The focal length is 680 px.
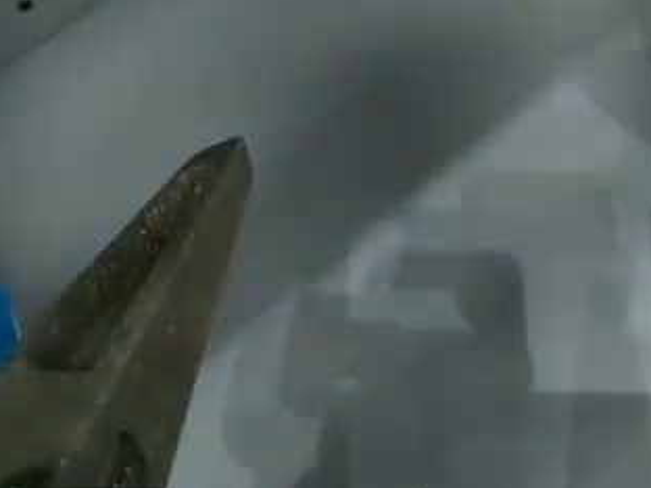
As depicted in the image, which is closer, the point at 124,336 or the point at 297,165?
the point at 124,336

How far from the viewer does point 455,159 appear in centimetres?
20.8

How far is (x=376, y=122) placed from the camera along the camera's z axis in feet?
0.733

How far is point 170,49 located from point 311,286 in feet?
0.390

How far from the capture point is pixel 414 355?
0.189 metres

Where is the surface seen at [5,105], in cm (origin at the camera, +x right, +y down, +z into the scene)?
(-12.0, -5.4, 28.5)

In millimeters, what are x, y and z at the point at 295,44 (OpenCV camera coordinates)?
(-10, -72, 248)

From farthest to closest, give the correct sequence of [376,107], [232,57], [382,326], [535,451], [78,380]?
[232,57] > [376,107] > [382,326] > [535,451] > [78,380]

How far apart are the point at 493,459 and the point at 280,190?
10.7cm

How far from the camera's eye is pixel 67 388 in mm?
84

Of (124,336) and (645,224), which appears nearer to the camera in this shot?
(124,336)

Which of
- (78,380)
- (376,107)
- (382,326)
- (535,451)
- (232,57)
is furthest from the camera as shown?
(232,57)

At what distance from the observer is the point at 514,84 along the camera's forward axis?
211 millimetres

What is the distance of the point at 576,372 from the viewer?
0.171 m

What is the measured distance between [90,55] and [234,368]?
14.7 centimetres

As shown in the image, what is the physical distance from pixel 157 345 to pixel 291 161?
0.140 m

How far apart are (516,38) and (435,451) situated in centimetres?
13.4

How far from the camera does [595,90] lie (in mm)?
200

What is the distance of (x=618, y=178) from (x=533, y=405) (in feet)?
0.231

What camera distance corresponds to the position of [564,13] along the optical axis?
21.5 centimetres

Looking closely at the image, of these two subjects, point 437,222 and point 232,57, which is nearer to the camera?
point 437,222

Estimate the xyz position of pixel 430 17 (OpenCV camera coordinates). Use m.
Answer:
(0.037, -0.080, 0.233)

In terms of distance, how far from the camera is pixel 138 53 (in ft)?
0.896
